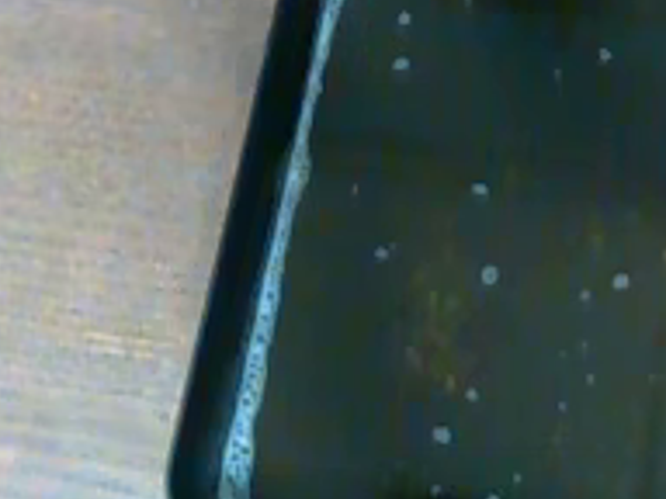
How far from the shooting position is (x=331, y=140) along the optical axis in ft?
1.02

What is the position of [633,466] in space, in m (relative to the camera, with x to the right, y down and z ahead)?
(0.077, 0.056, 0.283)

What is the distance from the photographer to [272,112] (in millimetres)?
300

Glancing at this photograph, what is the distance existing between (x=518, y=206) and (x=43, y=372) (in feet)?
0.42

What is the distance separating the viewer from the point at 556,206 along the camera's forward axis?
11.89 inches

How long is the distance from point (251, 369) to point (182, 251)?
0.04m

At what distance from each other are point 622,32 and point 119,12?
5.46 inches

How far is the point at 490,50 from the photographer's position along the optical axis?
0.31 metres

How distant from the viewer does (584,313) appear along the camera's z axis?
0.29 m

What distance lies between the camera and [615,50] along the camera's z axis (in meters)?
0.31

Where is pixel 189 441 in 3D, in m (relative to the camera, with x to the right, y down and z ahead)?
(-0.032, 0.046, 0.284)

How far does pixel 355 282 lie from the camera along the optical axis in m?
0.30

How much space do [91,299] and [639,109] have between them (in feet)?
0.51

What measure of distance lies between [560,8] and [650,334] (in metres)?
0.10

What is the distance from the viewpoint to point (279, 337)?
29.8cm

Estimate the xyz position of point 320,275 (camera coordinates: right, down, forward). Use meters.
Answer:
(-0.002, 0.007, 0.302)

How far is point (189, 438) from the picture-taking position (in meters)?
0.28

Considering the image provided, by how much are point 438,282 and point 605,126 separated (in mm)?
64
